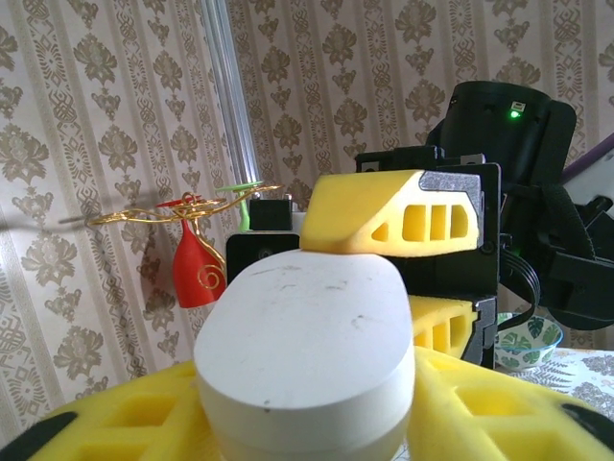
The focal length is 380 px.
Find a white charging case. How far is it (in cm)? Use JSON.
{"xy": [303, 351], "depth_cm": 6.0}
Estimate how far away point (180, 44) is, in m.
0.721
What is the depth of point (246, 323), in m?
0.068
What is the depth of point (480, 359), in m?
0.135
